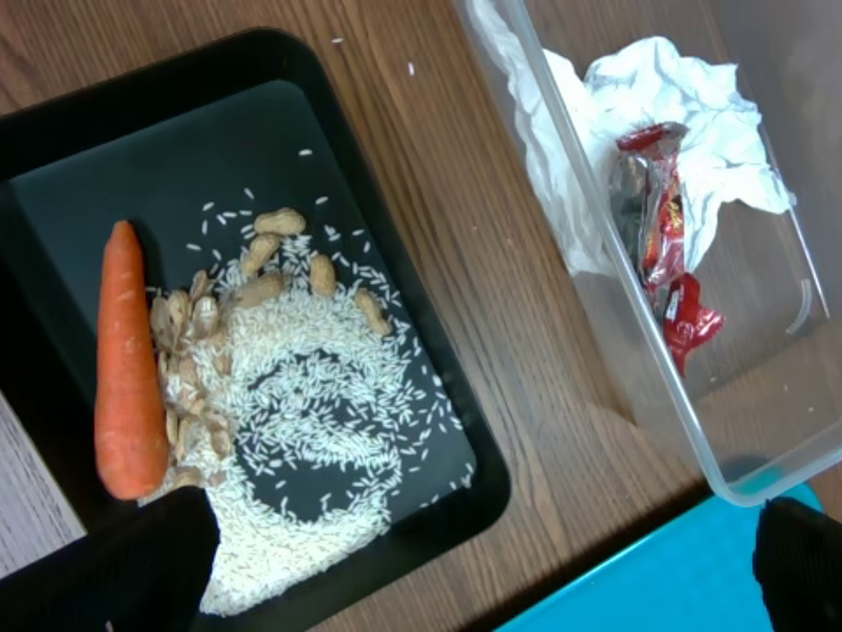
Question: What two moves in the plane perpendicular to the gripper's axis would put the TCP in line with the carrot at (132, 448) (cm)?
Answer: Left by 16.9 centimeters, down by 10.1 centimeters

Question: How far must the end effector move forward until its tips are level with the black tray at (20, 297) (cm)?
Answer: 17.9 centimeters

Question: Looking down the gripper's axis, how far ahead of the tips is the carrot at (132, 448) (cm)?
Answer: 14.2 centimeters

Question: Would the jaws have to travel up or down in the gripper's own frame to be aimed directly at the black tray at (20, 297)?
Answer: Down

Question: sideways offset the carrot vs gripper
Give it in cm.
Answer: Left by 16.9 centimeters

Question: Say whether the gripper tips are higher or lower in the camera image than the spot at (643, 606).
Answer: Higher

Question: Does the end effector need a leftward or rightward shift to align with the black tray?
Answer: Left

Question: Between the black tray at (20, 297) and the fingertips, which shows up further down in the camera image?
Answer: The fingertips

